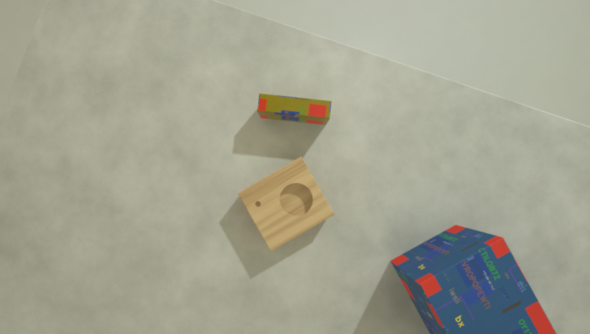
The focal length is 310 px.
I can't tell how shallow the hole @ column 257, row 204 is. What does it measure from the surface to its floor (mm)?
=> approx. 3 mm
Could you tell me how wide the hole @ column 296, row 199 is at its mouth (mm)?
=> approx. 31 mm
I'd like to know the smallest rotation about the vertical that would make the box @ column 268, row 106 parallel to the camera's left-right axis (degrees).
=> approx. 6°
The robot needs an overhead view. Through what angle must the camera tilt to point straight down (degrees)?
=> approx. 3°
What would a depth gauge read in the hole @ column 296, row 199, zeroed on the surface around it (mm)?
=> approx. 9 mm
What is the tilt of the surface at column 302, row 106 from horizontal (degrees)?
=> approx. 0°
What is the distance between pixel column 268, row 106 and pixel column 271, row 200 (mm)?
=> approx. 88 mm
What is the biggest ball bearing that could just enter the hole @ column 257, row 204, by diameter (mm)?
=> approx. 5 mm
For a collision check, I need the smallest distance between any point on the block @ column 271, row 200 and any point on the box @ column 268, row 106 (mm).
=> approx. 37 mm
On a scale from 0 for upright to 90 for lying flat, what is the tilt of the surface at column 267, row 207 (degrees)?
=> approx. 90°
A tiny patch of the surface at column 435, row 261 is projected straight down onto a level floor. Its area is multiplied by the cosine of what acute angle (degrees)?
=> approx. 90°
